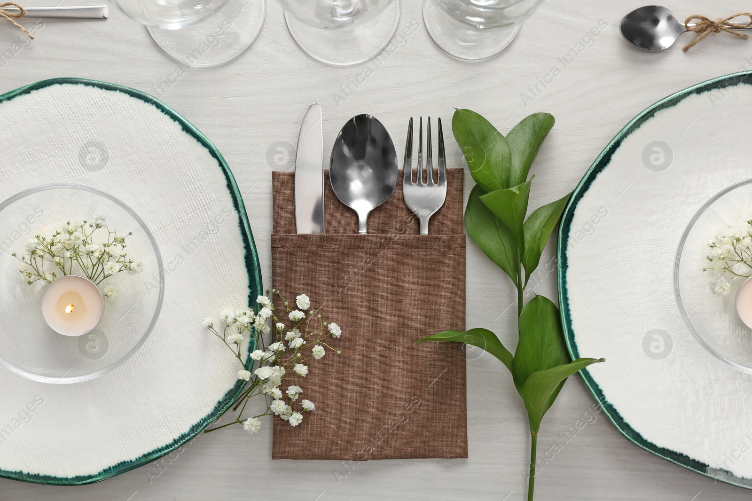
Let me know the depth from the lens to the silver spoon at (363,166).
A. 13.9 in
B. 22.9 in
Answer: A. 13.9 in
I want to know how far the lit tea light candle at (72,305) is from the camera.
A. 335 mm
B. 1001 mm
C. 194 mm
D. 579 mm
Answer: A. 335 mm
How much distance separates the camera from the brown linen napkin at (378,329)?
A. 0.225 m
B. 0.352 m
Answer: B. 0.352 m
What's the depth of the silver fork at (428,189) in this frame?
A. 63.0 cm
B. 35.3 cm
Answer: B. 35.3 cm
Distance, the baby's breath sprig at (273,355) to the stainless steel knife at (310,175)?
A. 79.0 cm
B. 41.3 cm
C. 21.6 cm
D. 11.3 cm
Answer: D. 11.3 cm
